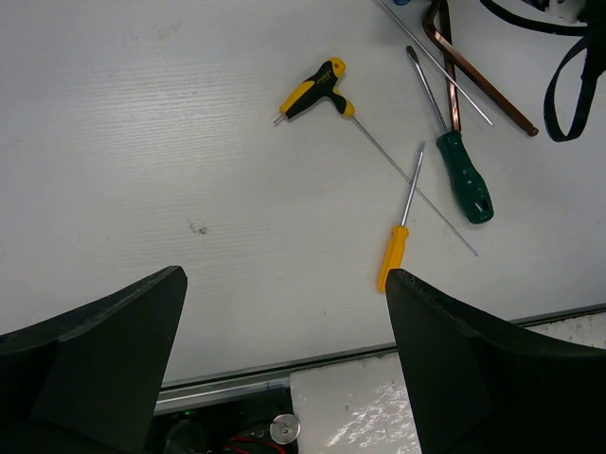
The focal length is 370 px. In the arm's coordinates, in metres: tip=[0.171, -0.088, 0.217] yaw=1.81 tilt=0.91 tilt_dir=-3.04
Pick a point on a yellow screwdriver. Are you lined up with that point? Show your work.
Yellow screwdriver: pixel (397, 248)
Going straight down, the gripper lands at: (256, 253)
Error right in the picture ~ 0.137 m
Error up in the picture ~ 0.006 m
Picture right, in the arm's axes = (cos(yaw), sin(yaw)) = (cos(1.81), sin(1.81)) = (-0.237, 0.972)
Picture up, in the arm's axes = (-sin(yaw), cos(yaw)) = (-0.972, -0.237)
Move = error right * picture right + error up * picture up = 0.137 * (-0.237, 0.972) + 0.006 * (-0.972, -0.237) = (-0.038, 0.132) m
New position = tip + move = (0.171, -0.088) + (-0.038, 0.132) = (0.133, 0.044) m
Length of the move = sqrt((-0.038)**2 + 0.132**2) = 0.137 m
Lined up (within 0.02 m)? 0.137 >= 0.02, so no
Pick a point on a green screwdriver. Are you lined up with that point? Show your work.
Green screwdriver: pixel (464, 181)
Going straight down, the gripper lands at: (256, 253)
Error right in the picture ~ 0.203 m
Error up in the picture ~ 0.072 m
Picture right, in the arm's axes = (cos(yaw), sin(yaw)) = (cos(1.81), sin(1.81)) = (-0.237, 0.972)
Picture up, in the arm's axes = (-sin(yaw), cos(yaw)) = (-0.972, -0.237)
Move = error right * picture right + error up * picture up = 0.203 * (-0.237, 0.972) + 0.072 * (-0.972, -0.237) = (-0.118, 0.180) m
New position = tip + move = (0.171, -0.088) + (-0.118, 0.180) = (0.053, 0.092) m
Length of the move = sqrt((-0.118)**2 + 0.180**2) = 0.215 m
Lined up (within 0.02 m)? 0.215 >= 0.02, so no
